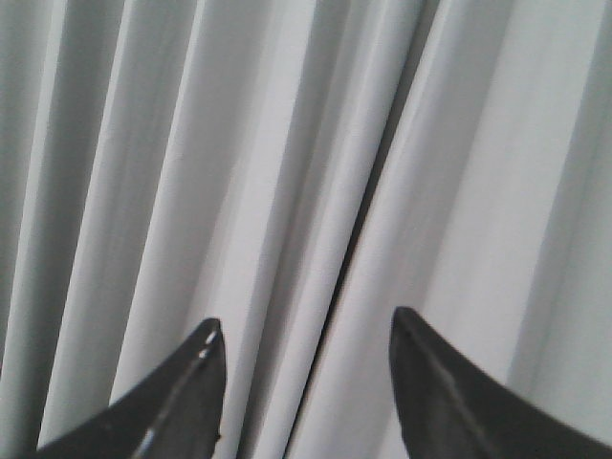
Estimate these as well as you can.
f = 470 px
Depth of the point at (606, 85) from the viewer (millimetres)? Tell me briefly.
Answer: In camera coordinates, the point at (606, 85) has a depth of 540 mm.
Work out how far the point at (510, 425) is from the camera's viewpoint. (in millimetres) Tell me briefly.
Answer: The point at (510, 425) sits 66 mm from the camera.
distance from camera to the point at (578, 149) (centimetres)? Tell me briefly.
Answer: The distance from the camera to the point at (578, 149) is 54.3 cm.
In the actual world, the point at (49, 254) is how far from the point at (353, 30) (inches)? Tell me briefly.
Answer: The point at (49, 254) and the point at (353, 30) are 19.8 in apart.
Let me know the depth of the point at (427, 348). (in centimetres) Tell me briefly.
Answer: Seen from the camera, the point at (427, 348) lies at a depth of 9.0 cm.
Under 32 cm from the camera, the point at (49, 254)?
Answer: No
